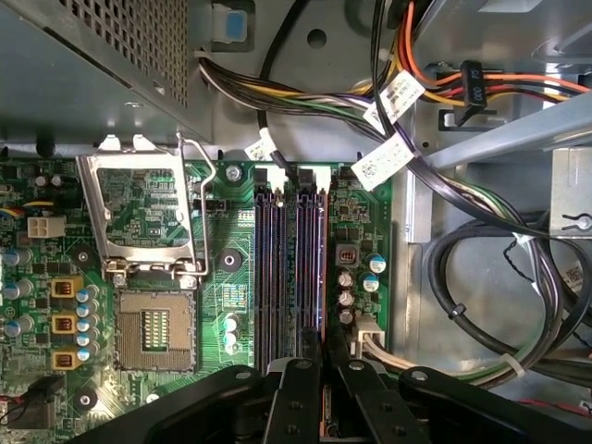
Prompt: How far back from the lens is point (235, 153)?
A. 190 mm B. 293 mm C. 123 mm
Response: A

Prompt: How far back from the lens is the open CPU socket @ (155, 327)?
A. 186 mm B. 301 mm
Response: A

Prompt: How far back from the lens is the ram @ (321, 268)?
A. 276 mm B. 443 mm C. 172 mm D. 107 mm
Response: C

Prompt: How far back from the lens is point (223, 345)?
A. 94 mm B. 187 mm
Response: B

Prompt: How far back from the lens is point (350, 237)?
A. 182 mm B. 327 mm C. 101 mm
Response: A

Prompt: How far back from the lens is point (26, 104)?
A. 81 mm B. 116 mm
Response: B

